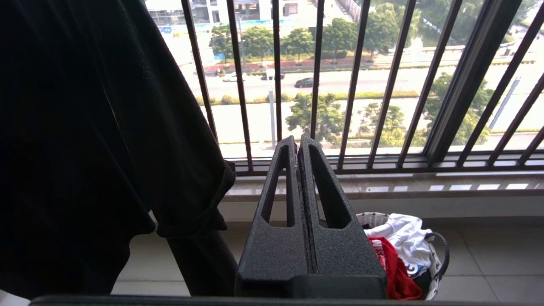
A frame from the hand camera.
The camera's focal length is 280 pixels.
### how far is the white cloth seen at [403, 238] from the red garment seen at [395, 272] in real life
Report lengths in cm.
17.8 cm

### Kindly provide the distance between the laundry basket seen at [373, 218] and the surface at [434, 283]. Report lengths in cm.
26.5 cm

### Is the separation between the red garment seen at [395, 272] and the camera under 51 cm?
No

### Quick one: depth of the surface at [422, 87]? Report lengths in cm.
94.7 cm

